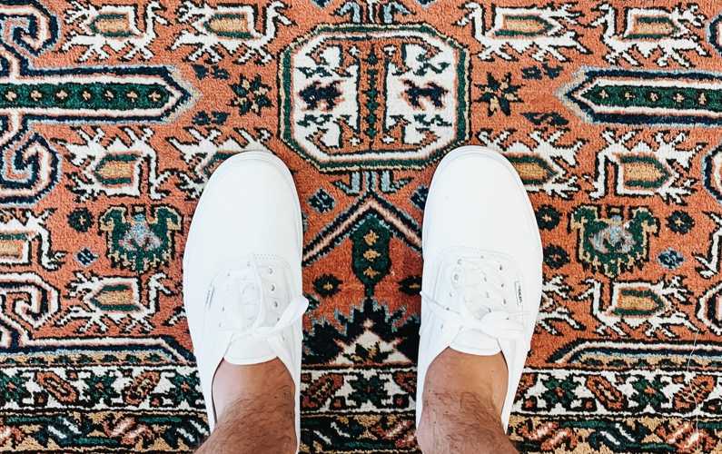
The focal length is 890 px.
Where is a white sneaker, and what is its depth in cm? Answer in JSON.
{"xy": [246, 271], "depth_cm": 81.5}
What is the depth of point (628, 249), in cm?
83.4
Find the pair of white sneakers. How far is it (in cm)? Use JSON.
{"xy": [271, 269], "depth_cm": 81.8}
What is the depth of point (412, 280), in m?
0.843
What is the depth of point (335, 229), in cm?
83.9
